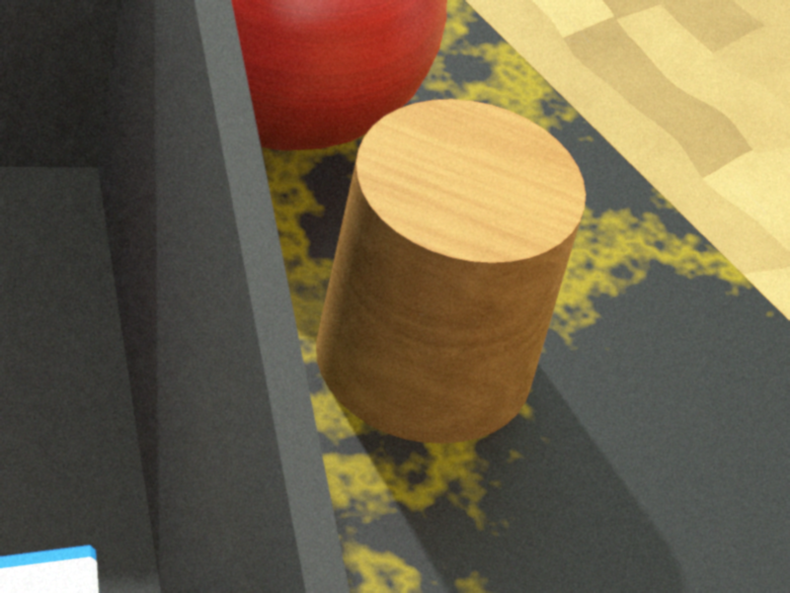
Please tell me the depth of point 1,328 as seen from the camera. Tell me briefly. Somewhere near 71.4 centimetres.
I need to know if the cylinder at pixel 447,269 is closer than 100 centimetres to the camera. Yes.
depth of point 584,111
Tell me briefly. Point 584,111 sits about 182.5 centimetres away.
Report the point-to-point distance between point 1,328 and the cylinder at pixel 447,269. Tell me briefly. About 10.9 centimetres.
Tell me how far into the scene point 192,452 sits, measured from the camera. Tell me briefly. 63.1 centimetres, roughly.
